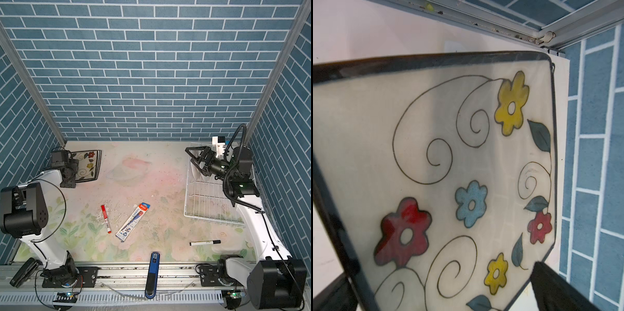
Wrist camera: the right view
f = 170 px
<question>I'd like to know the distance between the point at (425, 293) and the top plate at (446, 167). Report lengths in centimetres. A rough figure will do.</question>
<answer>8 centimetres</answer>
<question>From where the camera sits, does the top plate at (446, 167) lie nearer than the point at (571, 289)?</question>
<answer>no</answer>
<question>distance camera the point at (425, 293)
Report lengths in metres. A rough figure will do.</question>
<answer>0.11 metres</answer>
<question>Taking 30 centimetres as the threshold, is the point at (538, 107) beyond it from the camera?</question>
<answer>no</answer>
